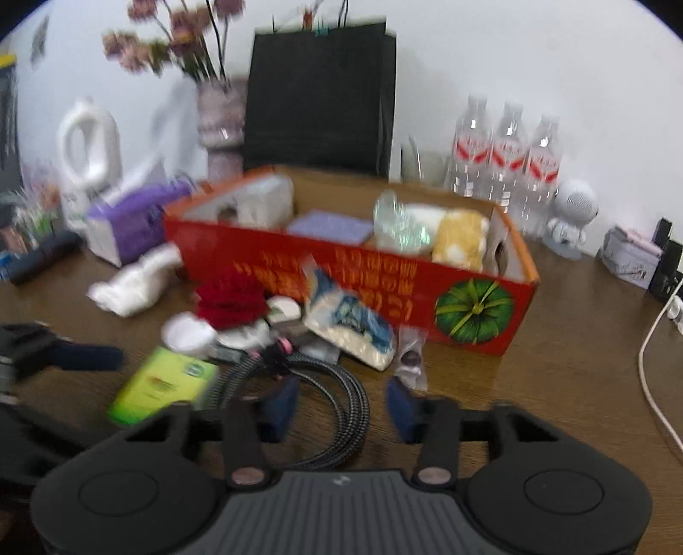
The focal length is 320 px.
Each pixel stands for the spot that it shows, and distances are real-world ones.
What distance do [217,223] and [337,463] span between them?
199 millimetres

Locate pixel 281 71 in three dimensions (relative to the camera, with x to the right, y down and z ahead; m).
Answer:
(-0.104, -0.391, 0.415)

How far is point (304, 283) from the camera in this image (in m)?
0.244

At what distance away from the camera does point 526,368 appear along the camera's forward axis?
0.219 meters

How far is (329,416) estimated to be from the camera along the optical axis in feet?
0.594

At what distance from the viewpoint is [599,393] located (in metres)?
0.193

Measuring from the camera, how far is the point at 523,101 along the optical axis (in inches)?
15.28

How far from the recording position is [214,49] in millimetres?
424

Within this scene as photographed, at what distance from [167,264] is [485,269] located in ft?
1.040

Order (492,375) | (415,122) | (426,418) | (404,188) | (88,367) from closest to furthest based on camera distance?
(426,418) < (88,367) < (492,375) < (404,188) < (415,122)

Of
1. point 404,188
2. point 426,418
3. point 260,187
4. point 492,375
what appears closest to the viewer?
point 426,418

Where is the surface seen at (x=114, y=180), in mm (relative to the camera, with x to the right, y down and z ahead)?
(-387, -213, 401)

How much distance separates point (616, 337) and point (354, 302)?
303 mm

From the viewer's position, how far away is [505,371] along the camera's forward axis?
0.216m

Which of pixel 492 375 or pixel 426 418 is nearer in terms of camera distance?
pixel 426 418

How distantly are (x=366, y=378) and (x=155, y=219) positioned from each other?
1.067 ft

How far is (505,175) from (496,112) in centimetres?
11.6

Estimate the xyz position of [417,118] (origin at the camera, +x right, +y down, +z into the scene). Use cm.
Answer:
(13.1, -33.4, 48.3)

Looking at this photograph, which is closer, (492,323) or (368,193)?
(492,323)

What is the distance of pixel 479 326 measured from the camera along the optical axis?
0.716ft

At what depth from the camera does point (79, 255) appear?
1.118 feet

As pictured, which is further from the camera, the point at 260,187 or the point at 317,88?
the point at 317,88

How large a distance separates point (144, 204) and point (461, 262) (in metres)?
0.367
